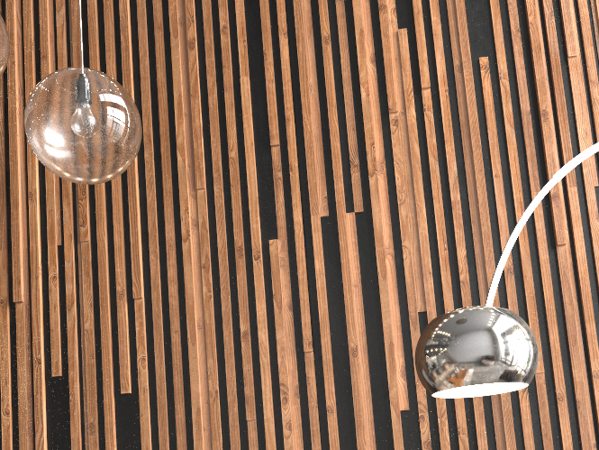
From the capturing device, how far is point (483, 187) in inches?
151

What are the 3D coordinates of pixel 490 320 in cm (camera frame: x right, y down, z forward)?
(47, 23, 190)

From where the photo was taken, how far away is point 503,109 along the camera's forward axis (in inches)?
156

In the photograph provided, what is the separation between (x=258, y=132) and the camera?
13.5 ft

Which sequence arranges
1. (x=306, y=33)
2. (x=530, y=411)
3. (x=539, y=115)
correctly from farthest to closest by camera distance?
(x=306, y=33), (x=539, y=115), (x=530, y=411)

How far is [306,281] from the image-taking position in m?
3.79

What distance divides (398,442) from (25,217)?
2163 mm

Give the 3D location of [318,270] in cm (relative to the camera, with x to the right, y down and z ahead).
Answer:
(9, 21, 380)

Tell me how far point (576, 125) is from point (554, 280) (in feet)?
2.51

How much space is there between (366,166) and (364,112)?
262 millimetres

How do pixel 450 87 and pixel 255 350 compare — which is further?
pixel 450 87

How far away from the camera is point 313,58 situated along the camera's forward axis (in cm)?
420

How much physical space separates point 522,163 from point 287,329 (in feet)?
4.53

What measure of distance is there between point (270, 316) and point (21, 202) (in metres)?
1.39

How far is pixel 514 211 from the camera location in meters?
3.79

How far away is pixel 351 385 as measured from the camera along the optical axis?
362 centimetres

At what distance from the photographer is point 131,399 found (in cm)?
374

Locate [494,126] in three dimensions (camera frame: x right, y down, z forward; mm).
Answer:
(943, -467, 3936)

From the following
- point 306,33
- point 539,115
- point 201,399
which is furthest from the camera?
point 306,33

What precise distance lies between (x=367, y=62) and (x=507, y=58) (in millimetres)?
686

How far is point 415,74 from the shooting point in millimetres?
4095

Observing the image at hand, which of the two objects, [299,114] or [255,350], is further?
[299,114]

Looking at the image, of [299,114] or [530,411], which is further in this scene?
[299,114]
